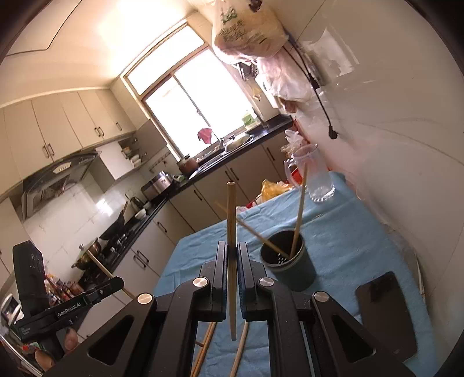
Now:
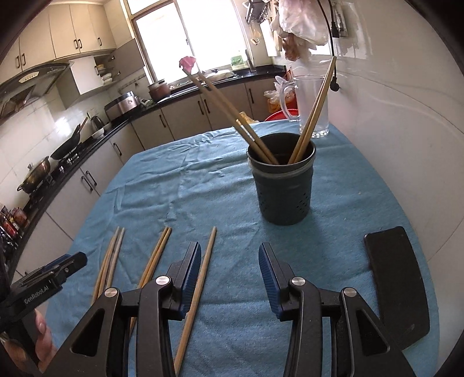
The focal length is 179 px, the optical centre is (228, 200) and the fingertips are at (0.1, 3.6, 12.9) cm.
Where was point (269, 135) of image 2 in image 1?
[274, 233]
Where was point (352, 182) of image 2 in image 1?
[352, 241]
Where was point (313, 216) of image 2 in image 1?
[318, 280]
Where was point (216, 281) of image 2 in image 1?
[253, 335]
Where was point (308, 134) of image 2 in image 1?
[298, 228]
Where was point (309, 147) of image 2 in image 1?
[299, 240]
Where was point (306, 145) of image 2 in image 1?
[297, 239]
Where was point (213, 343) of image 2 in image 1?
[251, 371]
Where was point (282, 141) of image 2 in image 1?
[283, 240]
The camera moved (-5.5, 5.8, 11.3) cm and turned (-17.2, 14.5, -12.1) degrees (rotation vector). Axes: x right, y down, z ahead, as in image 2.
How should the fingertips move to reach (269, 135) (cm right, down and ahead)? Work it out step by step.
Same point in image 1: (274, 233)
Lens distortion: too large to triangulate
Depth ≈ 21.9 cm
Right of the camera ≈ 5.3 cm
Down from the camera ≈ -8.6 cm
Offset = (right, down, depth) − fingertips = (5.3, -8.6, 21.9) − (0.1, 3.6, 12.9) = (5.2, -12.2, 9.0) cm
Between the fingers? no
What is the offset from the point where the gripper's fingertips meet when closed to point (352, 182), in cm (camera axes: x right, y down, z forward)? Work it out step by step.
Same point in image 1: (352, 241)
Lens distortion: large, but it has little effect on this depth
Without the rotation = (352, 241) rotated by (17.2, -14.5, 12.1) degrees = (287, 202)
Shift in x = 287 − 352 = -65 px
Pixels from centre = 287 − 228 = 59 px
Depth = (focal length × move right − pixels from centre × move ahead) / shift = (179 × (-5.5) − 59 × 11.3) / (-65) = (-984.5 − 666.7) / (-65) = -1651.2 / (-65) = 25.4 cm
Right of the camera ≈ 21.5 cm
Down from the camera ≈ -3.1 cm
Offset = (right, down, depth) − fingertips = (21.5, -3.1, 25.4) − (0.1, 3.6, 12.9) = (21.4, -6.7, 12.5) cm
Between the fingers? no
